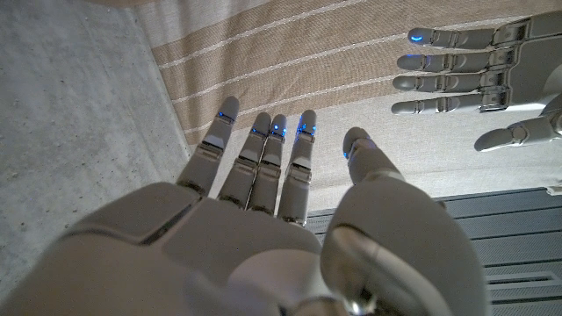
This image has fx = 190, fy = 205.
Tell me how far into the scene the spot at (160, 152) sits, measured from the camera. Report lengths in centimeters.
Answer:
around 69.7 cm
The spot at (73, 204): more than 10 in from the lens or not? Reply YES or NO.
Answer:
YES
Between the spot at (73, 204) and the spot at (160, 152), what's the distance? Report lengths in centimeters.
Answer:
around 29.5 cm
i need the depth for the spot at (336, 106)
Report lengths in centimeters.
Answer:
around 69.8 cm
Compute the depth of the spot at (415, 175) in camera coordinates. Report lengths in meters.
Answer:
around 0.819 m
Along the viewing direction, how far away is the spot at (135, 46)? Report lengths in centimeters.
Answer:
around 63.9 cm
